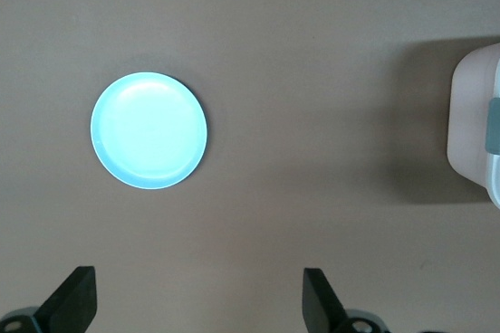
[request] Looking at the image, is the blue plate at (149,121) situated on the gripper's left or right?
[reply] left
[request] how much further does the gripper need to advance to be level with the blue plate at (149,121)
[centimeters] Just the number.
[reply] 40.2
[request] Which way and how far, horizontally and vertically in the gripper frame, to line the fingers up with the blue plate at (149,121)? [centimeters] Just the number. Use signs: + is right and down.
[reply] [-10.5, -8.0]
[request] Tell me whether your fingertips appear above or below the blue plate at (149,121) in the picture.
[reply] below
